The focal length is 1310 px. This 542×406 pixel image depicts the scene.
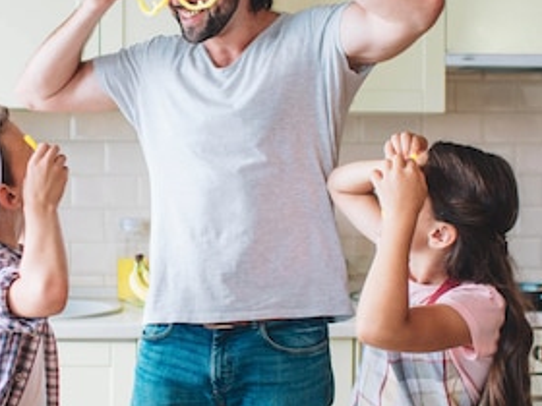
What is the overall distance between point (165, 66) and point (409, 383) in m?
0.79

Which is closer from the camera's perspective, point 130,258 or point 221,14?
point 221,14

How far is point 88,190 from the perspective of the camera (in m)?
4.27

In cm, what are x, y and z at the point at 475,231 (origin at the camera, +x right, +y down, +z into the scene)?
(36, 5, 229)

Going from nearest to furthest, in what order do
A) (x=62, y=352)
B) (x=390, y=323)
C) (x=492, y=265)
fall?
1. (x=390, y=323)
2. (x=492, y=265)
3. (x=62, y=352)

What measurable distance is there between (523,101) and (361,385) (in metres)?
2.32

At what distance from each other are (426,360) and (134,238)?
7.18 ft

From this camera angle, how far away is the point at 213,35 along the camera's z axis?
2452mm

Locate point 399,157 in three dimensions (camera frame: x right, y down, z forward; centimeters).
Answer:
(19, -7, 192)

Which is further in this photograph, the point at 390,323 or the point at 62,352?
the point at 62,352

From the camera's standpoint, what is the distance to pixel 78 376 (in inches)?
142

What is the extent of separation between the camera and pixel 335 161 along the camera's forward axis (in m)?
2.55

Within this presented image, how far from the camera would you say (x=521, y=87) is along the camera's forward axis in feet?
14.4

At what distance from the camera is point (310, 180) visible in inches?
96.7

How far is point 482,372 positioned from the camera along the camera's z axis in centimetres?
218

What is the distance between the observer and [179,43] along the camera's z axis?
2.56m

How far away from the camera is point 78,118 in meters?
4.25

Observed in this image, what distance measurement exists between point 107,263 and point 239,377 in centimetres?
195

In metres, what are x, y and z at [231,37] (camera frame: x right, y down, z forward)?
(-0.08, -0.32, 2.52)

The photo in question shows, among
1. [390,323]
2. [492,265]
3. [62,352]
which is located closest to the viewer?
[390,323]

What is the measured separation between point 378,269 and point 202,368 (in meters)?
0.58

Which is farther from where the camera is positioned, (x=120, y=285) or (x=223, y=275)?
(x=120, y=285)

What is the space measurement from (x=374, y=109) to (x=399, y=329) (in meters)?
2.09
